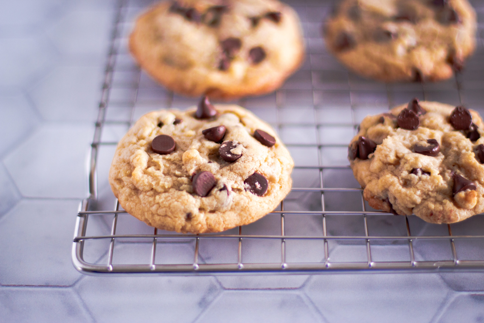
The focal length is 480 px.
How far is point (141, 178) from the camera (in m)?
0.202
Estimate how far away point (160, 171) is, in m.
0.204
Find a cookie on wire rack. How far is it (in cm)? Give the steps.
Location: (200, 169)
Edges: (110, 172), (293, 164)
Apparent span = √((293 - 110)² + (172 - 164)²) = 183 px
True span ≈ 7.8 cm
Distance from the camera = focal length · true span / apparent span = 480 · 7.8 / 183 = 20.5 cm
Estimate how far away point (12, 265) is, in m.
0.217
